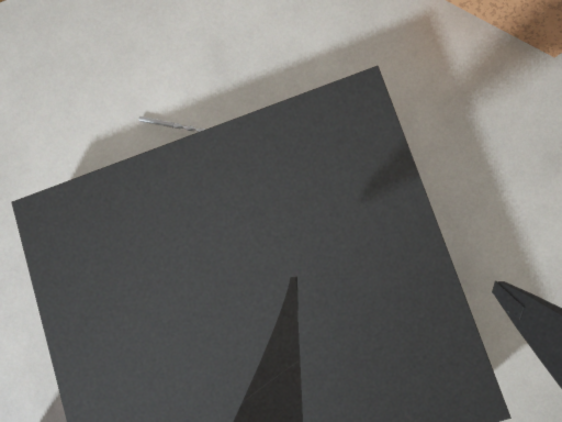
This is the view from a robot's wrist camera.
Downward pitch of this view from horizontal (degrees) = 83
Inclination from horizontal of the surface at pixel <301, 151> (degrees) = 0
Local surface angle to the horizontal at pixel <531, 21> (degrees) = 90
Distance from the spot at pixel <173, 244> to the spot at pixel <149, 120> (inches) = 3.3
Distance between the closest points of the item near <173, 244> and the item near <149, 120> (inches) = 0.2
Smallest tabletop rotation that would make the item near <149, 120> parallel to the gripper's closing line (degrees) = 11
